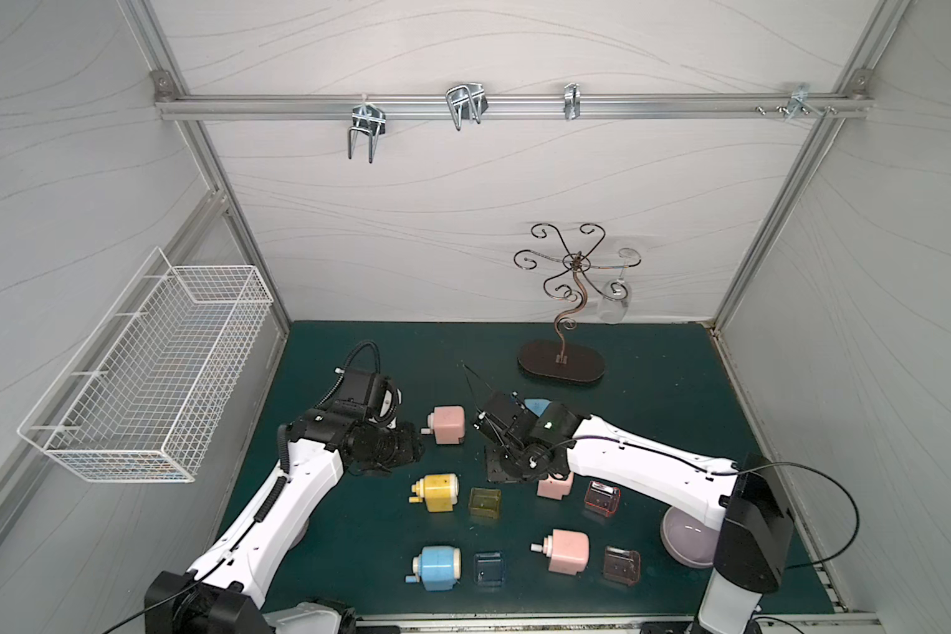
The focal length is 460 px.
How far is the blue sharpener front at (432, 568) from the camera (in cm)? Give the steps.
Real size ≈ 7.5 cm
Edges: (432, 545), (432, 590)
Size in the image = 590 − 545 = 45 px
Distance = focal length × real size / size in the image = 460 × 7.5 / 45 = 76.7 cm
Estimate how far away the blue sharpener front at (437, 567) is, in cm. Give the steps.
Real size ≈ 8.4 cm
Edges: (412, 567), (462, 567)
Size in the image = 462 − 412 = 50 px
Distance = focal length × real size / size in the image = 460 × 8.4 / 50 = 77.3 cm
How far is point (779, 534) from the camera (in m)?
0.486
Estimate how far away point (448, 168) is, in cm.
93.2
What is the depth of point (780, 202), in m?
0.980
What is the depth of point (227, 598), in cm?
39.7
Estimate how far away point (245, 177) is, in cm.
94.7
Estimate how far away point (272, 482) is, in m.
0.499
